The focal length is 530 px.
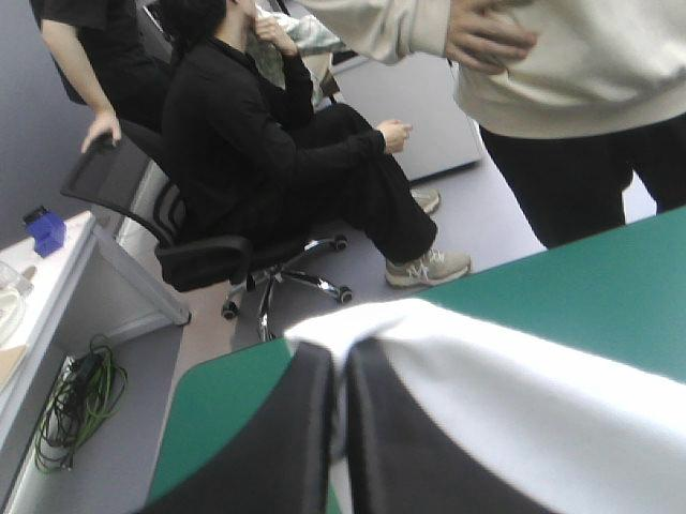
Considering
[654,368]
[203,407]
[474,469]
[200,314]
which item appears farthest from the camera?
[200,314]

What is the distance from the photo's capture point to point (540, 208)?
2.968ft

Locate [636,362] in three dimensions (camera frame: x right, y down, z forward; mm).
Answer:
(262, 116, 472)

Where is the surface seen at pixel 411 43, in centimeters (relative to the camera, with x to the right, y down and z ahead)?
(9.8, -25.6, 72.6)

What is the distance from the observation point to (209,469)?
0.223 feet

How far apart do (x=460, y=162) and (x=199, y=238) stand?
1099 millimetres

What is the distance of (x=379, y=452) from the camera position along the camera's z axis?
7.2 centimetres

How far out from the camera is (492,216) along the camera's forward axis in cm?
188.2

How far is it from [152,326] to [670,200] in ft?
6.20

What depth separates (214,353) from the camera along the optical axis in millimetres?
1956

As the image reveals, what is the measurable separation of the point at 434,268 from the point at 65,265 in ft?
3.65

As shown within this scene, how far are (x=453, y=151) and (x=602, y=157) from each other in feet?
4.30

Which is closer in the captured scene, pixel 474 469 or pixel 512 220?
pixel 474 469

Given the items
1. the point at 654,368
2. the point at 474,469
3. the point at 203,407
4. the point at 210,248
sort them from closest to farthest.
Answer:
the point at 474,469, the point at 654,368, the point at 203,407, the point at 210,248

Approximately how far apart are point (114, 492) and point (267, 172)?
1124 mm

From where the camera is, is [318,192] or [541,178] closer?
[541,178]

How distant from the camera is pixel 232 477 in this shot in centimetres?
6.5

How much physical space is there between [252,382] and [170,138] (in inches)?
36.80

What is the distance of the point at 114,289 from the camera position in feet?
6.71

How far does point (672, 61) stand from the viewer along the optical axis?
26.28 inches

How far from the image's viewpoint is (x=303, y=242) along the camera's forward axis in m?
1.67

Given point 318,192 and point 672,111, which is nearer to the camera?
point 672,111

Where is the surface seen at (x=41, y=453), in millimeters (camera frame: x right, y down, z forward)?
(-1072, 805, 1930)
